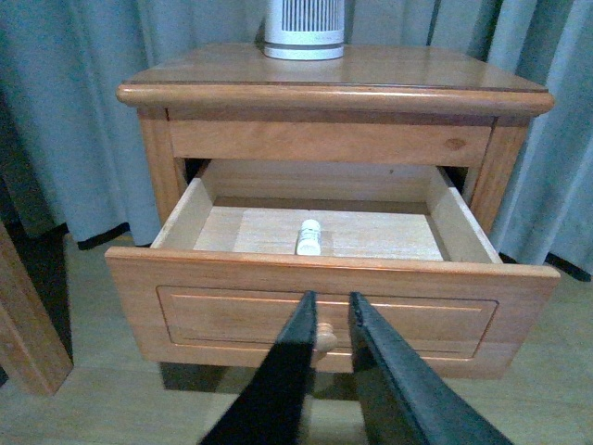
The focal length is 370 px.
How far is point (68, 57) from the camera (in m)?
0.708
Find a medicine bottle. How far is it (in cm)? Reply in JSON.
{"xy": [308, 237], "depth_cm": 42.2}
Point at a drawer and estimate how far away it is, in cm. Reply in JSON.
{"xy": [186, 269], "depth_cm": 29.1}
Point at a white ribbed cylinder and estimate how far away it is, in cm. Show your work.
Position in the image: (305, 28)
Edge pixels: (264, 30), (344, 30)
Size in pixels = 344 − 264 = 80 px
Actual size ≈ 11.8 cm
Depth = focal length × actual size ÷ size in pixels = 370 × 11.8 ÷ 80 = 54.6 cm
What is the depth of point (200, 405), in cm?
59.3
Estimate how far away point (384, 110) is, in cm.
38.6
